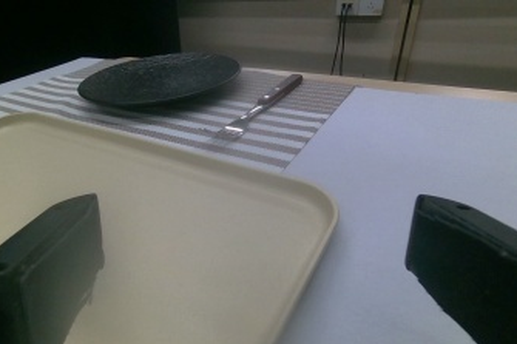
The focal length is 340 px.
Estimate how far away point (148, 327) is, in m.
0.152
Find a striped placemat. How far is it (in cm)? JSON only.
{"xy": [306, 122], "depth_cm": 32.7}
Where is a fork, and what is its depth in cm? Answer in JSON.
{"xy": [260, 105], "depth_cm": 36.4}
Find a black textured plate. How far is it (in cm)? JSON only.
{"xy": [159, 76], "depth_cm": 47.2}
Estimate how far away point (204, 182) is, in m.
0.248
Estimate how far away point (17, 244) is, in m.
0.065
